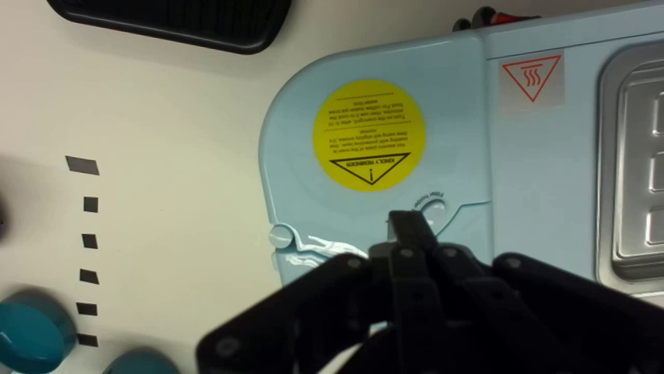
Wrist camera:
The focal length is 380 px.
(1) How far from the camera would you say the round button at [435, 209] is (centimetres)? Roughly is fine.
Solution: 23 centimetres.
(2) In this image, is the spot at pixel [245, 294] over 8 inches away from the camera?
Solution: Yes.
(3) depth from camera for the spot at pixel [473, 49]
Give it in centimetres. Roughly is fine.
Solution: 20 centimetres.
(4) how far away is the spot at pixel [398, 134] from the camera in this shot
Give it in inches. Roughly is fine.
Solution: 9 inches.
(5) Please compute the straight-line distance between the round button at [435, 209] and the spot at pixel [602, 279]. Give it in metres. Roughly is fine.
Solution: 0.12 metres.
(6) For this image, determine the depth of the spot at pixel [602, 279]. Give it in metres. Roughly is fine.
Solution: 0.24 metres.
